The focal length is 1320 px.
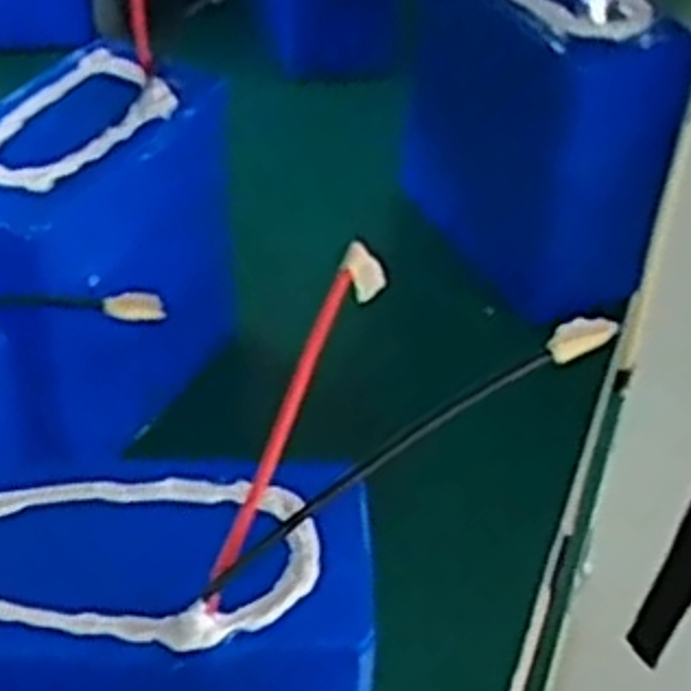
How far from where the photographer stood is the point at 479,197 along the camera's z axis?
0.698 meters

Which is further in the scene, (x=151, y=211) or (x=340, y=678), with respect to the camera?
(x=151, y=211)

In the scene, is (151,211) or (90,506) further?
(151,211)

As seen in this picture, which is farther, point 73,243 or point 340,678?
point 73,243

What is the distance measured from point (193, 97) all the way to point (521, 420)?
25.4 centimetres

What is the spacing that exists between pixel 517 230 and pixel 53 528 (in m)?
0.373

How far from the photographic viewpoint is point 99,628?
0.348 meters

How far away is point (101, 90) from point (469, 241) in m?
0.237

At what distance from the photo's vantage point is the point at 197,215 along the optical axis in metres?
0.577

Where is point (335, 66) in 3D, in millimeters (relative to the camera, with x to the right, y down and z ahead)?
(-7, -178, 864)

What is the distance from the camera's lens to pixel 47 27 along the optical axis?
886mm

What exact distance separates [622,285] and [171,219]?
0.253 m

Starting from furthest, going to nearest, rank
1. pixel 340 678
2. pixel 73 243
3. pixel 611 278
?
pixel 611 278 → pixel 73 243 → pixel 340 678

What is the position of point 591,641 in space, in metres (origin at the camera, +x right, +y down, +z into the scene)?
(0.282, 0.341, 1.509)

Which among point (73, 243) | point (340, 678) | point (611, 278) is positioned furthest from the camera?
point (611, 278)

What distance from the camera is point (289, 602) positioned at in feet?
1.182

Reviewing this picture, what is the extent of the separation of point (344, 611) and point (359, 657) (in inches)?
0.56

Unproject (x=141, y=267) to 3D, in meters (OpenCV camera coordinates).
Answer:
(-0.087, -0.033, 0.558)

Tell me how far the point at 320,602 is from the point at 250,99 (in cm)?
61.3

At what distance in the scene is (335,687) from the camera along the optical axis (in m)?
0.358

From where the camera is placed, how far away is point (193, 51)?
38.96 inches

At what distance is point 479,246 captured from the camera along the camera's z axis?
71.7 centimetres

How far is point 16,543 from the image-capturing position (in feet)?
1.220
